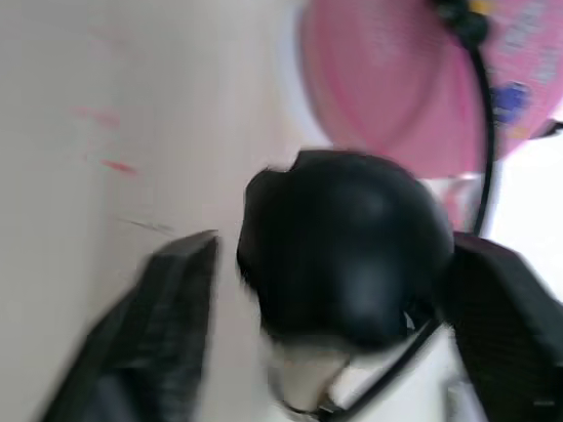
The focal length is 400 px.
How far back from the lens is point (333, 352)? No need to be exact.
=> roughly 8 centimeters
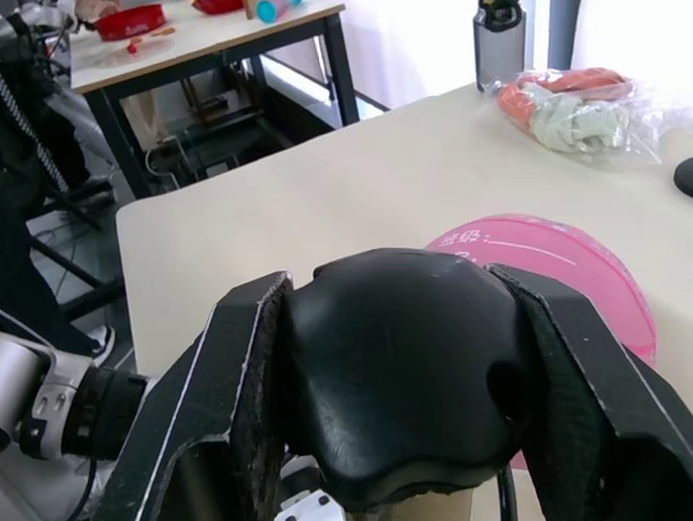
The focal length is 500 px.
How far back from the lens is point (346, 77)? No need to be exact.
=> roughly 167 centimeters
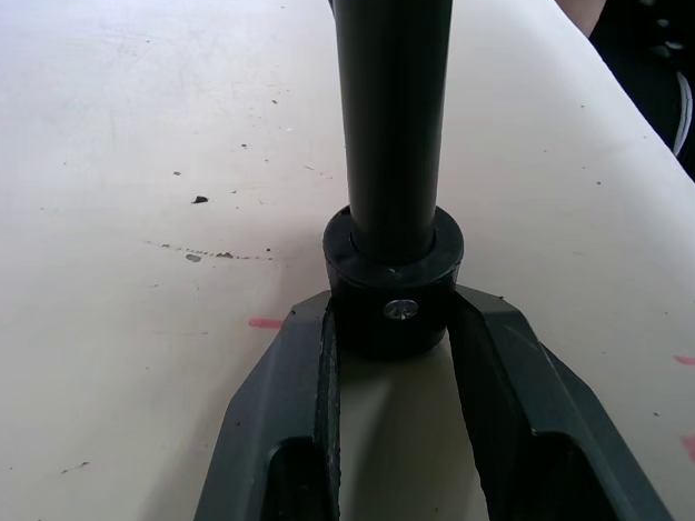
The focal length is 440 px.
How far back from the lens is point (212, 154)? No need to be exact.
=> roughly 15 centimeters
